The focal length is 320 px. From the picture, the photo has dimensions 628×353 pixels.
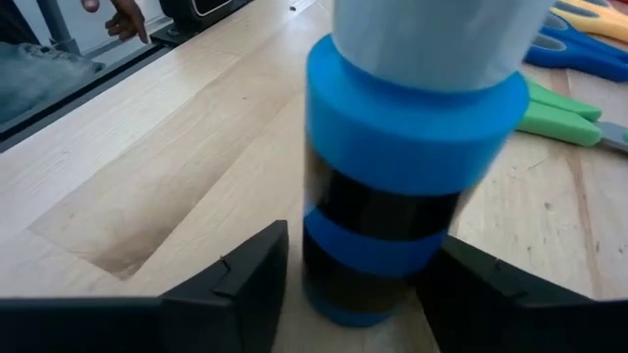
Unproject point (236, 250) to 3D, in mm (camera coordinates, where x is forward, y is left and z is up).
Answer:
(81, 20, -18)

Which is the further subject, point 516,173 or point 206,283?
point 516,173

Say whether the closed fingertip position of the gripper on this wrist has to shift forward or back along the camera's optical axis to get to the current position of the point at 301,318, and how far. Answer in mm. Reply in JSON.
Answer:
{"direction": "back", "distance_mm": 18}

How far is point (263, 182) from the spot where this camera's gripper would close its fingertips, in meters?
0.037

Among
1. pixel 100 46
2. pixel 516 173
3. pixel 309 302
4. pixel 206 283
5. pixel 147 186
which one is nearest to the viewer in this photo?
pixel 206 283

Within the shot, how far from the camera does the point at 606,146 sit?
154 millimetres

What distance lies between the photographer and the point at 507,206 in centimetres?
12.5

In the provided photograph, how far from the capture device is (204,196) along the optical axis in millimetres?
114

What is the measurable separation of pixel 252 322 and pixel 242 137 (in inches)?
3.34

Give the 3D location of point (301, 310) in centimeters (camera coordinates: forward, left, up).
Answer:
(9.3, 0.4, -3.8)

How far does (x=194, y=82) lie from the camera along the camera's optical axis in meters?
0.156

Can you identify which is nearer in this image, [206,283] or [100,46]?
[206,283]

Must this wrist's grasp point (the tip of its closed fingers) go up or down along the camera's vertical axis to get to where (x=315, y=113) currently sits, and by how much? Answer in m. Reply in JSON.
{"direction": "up", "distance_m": 0.030}

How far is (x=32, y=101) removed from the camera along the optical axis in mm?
137

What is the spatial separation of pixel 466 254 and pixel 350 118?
0.051m

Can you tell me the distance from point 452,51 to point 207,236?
0.295ft

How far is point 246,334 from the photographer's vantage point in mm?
64

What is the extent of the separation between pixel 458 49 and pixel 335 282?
0.191 ft

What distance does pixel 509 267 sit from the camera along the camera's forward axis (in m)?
0.070

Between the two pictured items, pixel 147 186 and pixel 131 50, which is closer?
pixel 147 186

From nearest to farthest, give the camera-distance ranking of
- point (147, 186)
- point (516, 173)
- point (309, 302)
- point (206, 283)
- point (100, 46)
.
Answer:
point (206, 283), point (309, 302), point (147, 186), point (516, 173), point (100, 46)

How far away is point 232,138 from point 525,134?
13.9cm

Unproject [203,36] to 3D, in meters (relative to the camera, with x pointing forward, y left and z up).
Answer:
(0.184, 0.065, 0.083)

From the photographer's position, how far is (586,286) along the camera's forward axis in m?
0.106

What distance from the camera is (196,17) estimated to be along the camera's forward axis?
18.7cm

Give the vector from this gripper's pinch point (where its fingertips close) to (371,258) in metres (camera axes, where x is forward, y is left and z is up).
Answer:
(-0.041, -0.001, 0.002)

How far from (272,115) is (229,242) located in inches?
2.59
